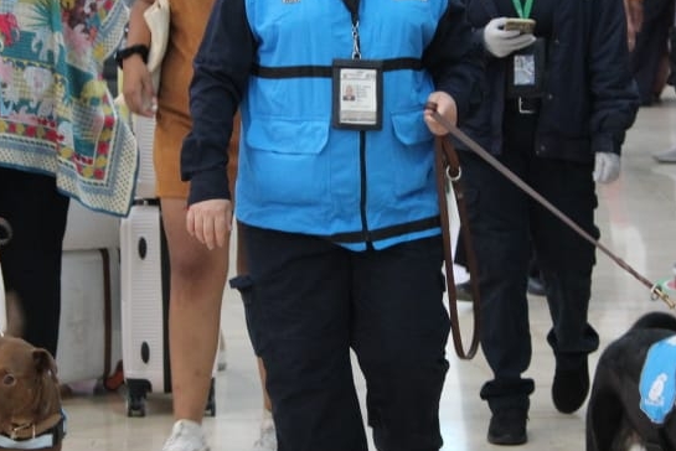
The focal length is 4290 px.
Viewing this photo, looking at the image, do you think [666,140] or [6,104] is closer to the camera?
[6,104]

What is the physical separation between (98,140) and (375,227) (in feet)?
8.19

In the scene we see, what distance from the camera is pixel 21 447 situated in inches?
344

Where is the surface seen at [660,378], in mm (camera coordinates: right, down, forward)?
(668, 317, 8883)

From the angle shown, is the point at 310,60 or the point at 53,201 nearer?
the point at 310,60

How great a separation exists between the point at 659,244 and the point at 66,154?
22.5ft

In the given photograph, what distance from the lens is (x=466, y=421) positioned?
40.8 feet

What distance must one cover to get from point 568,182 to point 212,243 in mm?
3032

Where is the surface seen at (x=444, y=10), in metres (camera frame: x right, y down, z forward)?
(0.24, -0.48, 9.50)

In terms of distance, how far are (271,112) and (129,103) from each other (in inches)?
73.7

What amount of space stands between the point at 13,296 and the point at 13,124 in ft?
1.57

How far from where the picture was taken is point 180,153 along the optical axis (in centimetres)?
988

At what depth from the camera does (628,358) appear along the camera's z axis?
30.2 feet

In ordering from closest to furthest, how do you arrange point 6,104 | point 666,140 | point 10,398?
point 10,398 < point 6,104 < point 666,140

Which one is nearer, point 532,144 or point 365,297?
point 365,297

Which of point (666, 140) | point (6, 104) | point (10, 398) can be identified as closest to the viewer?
point (10, 398)

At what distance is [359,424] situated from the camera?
9.73 metres

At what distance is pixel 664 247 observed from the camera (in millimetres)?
17884

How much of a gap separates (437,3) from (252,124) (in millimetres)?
490

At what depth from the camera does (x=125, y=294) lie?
1277cm

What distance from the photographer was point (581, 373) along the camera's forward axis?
1240 cm

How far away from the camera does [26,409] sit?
28.3 ft

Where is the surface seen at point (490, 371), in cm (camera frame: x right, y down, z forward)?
(48, 46, 1357)
